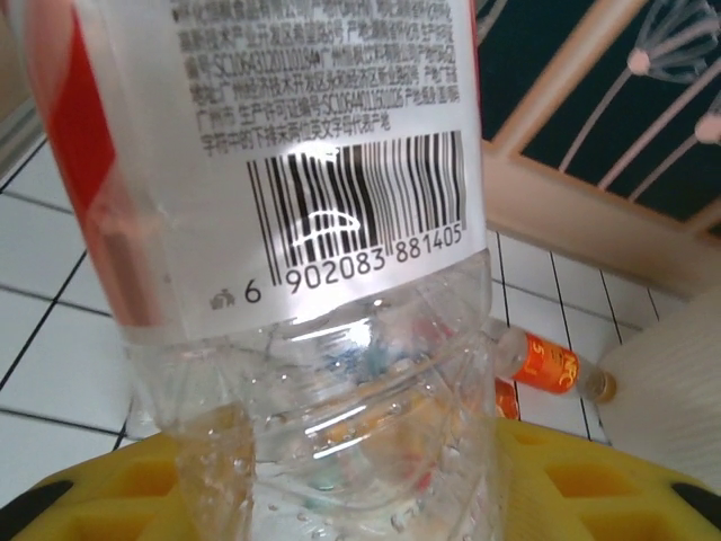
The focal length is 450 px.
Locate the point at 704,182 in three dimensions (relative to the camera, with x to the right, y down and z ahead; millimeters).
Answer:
(494, -130, 630)

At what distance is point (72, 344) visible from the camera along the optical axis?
389 millimetres

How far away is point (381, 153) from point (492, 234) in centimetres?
65.0

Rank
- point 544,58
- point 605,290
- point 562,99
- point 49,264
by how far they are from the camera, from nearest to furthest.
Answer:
1. point 49,264
2. point 544,58
3. point 562,99
4. point 605,290

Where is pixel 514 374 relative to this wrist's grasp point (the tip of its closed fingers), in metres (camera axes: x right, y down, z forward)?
(0.174, 0.080, 0.405)

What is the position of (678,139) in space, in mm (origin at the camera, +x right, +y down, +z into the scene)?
(423, -177, 582)

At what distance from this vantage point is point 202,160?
5.9 centimetres

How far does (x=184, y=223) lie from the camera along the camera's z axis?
0.201 ft

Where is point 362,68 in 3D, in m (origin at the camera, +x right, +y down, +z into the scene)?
(0.001, -0.031, 0.067)

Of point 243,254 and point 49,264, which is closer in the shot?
point 243,254

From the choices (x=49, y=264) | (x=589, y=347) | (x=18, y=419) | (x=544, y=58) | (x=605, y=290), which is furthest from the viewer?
(x=605, y=290)

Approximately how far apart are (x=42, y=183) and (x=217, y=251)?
51.8 cm

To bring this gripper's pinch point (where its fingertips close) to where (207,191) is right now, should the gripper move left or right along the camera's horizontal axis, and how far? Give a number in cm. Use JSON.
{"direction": "left", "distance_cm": 2.2}

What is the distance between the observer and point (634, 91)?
21.23 inches

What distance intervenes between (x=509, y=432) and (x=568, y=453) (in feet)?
0.04

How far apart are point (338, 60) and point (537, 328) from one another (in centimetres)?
60.6

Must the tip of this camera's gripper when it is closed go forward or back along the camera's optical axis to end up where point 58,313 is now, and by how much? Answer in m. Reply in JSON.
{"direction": "forward", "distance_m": 0.305}

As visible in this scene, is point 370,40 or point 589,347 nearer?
point 370,40

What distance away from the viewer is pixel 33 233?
0.43 m

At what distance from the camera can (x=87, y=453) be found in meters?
0.35

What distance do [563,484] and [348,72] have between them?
7.1 cm

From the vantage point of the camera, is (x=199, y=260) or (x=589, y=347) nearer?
(x=199, y=260)

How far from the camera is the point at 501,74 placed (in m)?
0.54

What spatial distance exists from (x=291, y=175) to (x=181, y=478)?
48mm

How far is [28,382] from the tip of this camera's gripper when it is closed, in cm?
38.5

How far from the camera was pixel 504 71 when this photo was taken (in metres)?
0.54

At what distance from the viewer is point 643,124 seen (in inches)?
22.52
